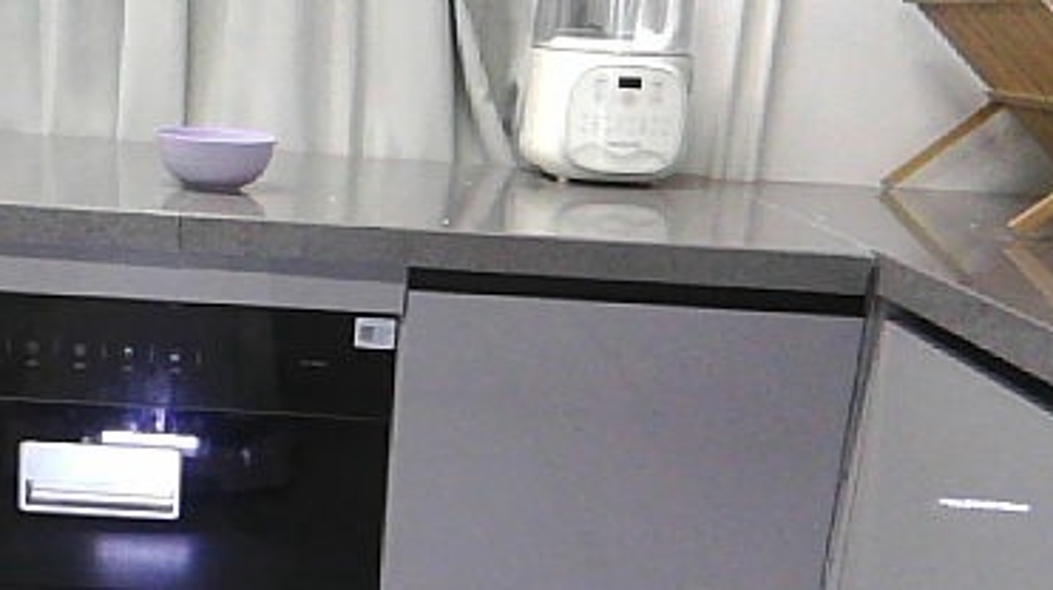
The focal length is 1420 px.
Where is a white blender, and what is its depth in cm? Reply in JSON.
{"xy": [605, 78], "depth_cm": 176.7}
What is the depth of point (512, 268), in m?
1.39
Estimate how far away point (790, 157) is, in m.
2.01
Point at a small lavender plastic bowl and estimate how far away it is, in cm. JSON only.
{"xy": [208, 160], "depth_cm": 149.5}
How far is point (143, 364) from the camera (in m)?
1.43
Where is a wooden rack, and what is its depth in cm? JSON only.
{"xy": [1043, 55], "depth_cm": 164.5}
